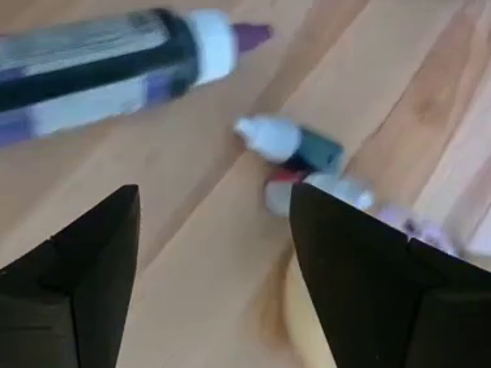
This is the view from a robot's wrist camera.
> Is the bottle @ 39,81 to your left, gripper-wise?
Yes.
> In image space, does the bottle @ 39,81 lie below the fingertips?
No.
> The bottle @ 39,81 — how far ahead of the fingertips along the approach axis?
2.7 cm.
